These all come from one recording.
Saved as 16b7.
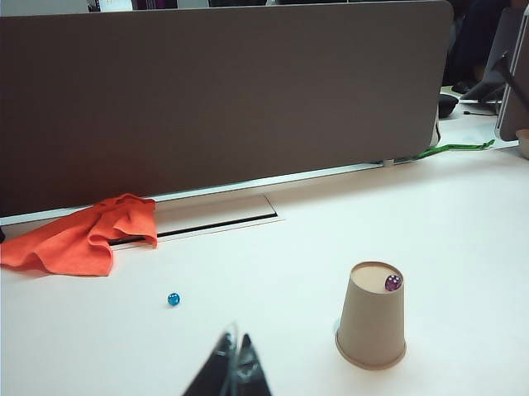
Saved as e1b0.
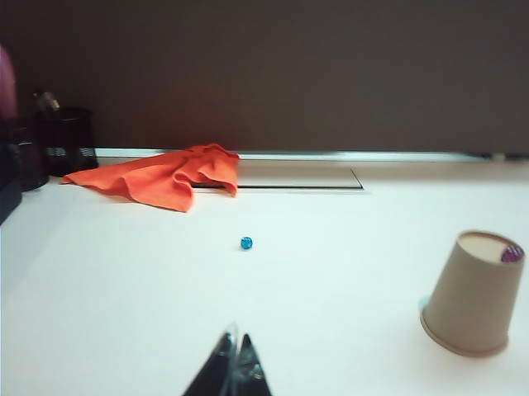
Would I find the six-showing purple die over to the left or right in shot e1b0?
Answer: right
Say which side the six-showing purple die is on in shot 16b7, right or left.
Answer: right
